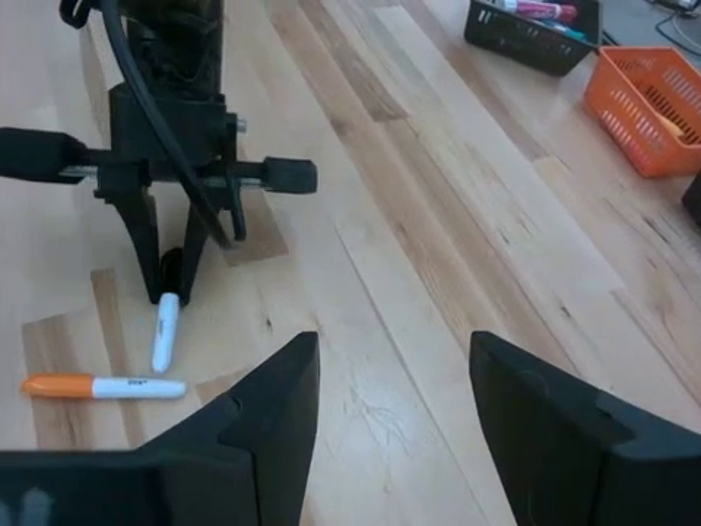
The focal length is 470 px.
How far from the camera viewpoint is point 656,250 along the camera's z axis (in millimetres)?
435

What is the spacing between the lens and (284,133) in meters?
0.422

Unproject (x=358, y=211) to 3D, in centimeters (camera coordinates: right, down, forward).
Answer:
(0.6, -4.3, 39.1)

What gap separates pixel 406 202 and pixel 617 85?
0.280m

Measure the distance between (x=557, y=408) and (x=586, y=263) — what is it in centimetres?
38.3

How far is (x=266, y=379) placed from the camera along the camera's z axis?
3.15 inches

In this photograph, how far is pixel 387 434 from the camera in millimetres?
297

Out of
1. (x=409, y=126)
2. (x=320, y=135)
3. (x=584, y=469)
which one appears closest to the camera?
(x=584, y=469)

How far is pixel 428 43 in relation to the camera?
1.795 ft

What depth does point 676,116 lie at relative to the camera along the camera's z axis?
1.756 ft

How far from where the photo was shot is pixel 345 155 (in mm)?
423

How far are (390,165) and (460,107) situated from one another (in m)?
0.127

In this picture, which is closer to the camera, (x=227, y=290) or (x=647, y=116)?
(x=227, y=290)

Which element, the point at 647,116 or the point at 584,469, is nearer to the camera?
the point at 584,469

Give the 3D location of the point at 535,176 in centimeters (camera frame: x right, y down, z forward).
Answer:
(17.8, -8.4, 45.9)

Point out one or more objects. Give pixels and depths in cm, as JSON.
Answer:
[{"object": "black-capped marker", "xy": [165, 335], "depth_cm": 29.4}]

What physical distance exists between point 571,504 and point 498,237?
0.358 metres

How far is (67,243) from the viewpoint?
0.325 metres
